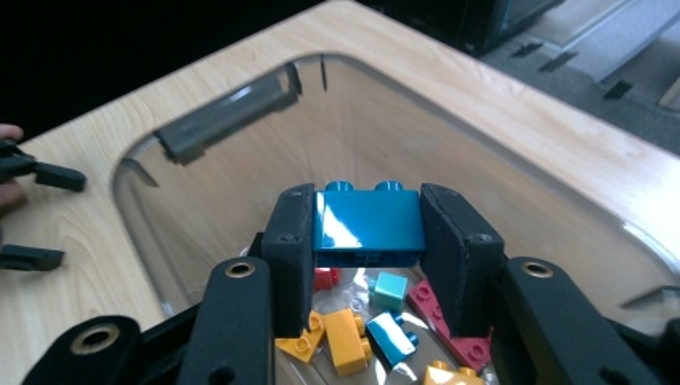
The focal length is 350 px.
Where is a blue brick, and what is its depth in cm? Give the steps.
Position in the image: (368, 225)
Edges: (368, 190), (368, 267)
Size in the image = 267 - 190 = 77 px
Actual size ≈ 2.2 cm
Depth = focal length · actual size / size in the image = 350 · 2.2 / 77 = 10.0 cm
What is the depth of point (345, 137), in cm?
27.0
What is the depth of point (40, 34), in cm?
73.4
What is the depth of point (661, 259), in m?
0.132
